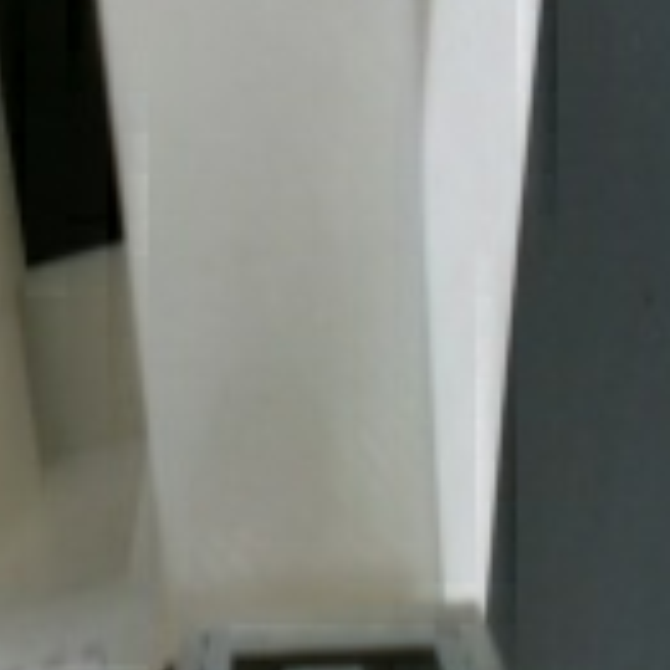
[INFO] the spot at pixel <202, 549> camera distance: 8.2 cm
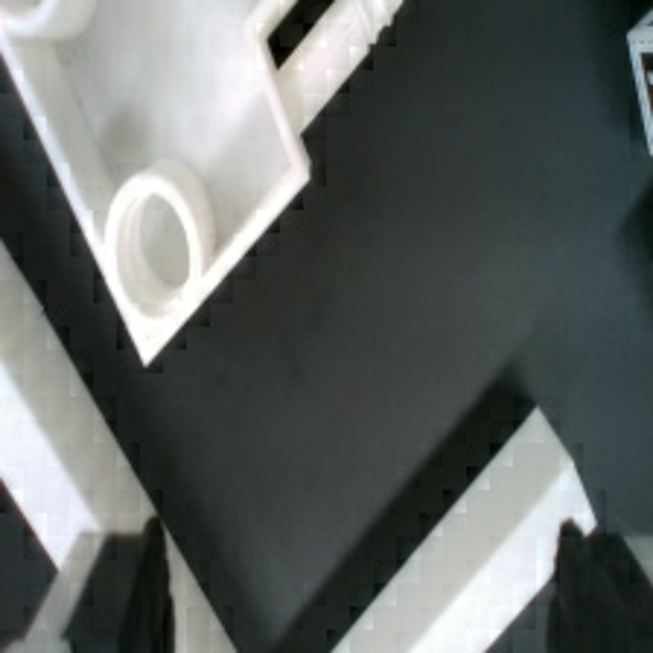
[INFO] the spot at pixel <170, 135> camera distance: 18.1 cm
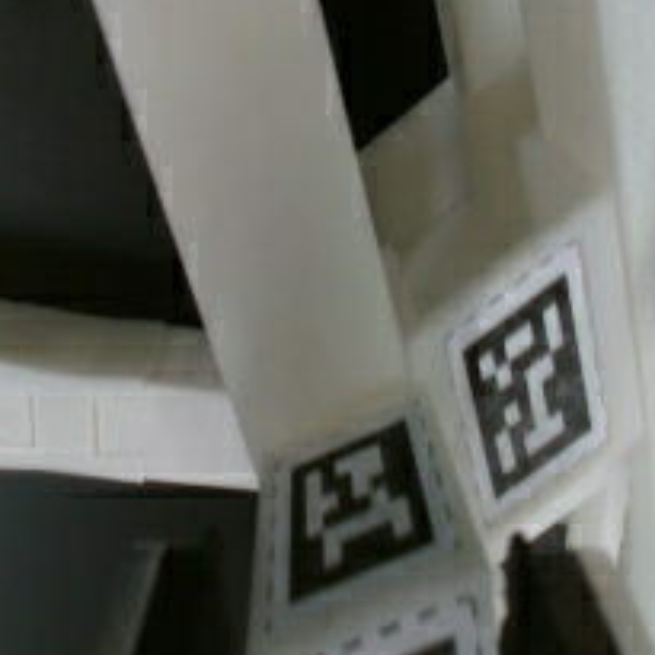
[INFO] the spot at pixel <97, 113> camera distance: 17.3 cm
